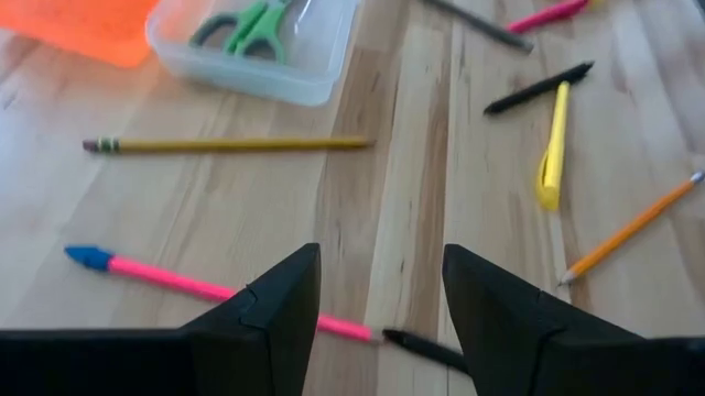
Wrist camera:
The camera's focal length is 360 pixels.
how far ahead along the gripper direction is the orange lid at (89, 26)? 19 cm
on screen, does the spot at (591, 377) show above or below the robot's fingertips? below
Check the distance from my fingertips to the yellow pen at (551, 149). 23 cm
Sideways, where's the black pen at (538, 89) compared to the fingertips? right: 15 cm
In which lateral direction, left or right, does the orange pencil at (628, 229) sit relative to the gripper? right
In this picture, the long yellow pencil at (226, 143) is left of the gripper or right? left
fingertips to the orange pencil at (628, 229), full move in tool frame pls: right: 19 cm / down: 5 cm / forward: 14 cm
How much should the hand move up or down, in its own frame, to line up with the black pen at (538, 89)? up: 4 cm
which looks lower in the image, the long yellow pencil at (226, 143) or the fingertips the fingertips
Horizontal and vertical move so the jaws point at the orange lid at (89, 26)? left: 21 cm / up: 9 cm
